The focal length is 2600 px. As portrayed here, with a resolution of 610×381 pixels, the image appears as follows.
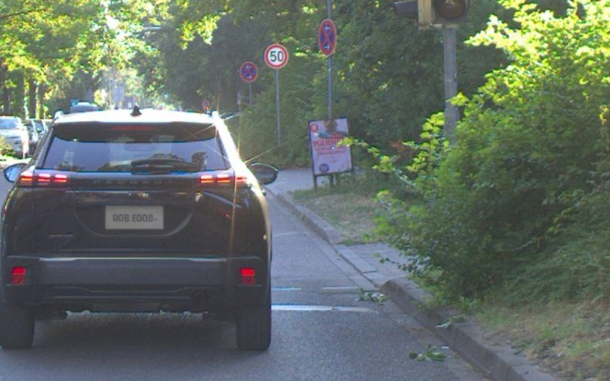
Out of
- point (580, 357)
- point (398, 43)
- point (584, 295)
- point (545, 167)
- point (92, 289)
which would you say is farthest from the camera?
point (398, 43)

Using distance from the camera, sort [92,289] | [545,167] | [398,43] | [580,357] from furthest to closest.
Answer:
1. [398,43]
2. [545,167]
3. [92,289]
4. [580,357]

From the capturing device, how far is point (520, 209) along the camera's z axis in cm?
1872

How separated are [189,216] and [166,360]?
3.96ft

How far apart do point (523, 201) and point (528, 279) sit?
0.56 metres

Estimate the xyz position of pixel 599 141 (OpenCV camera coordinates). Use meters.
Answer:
(2.05, -0.34, 18.21)

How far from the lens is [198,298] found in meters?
15.7

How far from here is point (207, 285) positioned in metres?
15.6

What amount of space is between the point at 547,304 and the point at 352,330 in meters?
1.85

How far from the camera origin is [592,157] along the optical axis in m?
18.1

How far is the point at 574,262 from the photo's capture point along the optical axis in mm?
18233

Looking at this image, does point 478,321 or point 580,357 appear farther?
point 478,321

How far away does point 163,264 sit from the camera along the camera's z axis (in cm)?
1565

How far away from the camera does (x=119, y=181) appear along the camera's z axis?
15738 mm

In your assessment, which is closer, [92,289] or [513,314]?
[92,289]

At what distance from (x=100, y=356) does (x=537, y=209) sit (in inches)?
146

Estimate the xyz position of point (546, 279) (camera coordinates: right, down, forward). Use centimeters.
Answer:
(169, 62, 1835)

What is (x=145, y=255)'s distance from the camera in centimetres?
1566

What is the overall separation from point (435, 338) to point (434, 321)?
1.27 feet

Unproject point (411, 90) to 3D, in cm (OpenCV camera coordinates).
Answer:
(159, -147, 3856)

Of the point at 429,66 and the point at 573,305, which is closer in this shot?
the point at 573,305

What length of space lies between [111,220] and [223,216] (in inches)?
27.5

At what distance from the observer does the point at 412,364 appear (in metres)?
16.5
